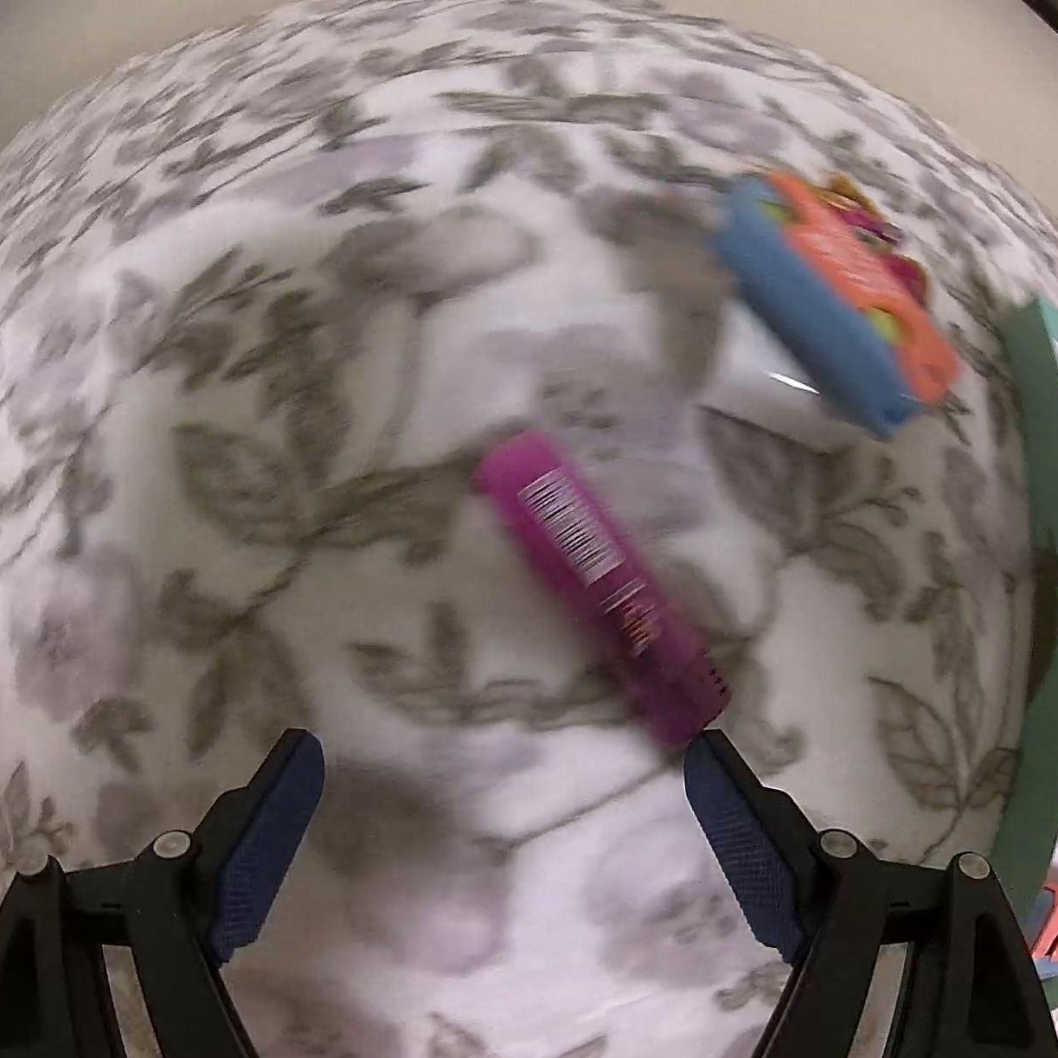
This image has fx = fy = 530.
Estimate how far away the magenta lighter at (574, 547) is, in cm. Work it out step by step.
Real span: about 7.8 cm
Endpoints: (499, 444), (705, 726)
Apparent span = sqrt((705 - 499)^2 + (726 - 444)^2) = 349 px
Depth = focal length * real span / apparent span = 530 * 7.8 / 349 = 11.8 cm
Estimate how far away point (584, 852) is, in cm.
11.2
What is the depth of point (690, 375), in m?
0.126
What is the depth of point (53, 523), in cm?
12.8
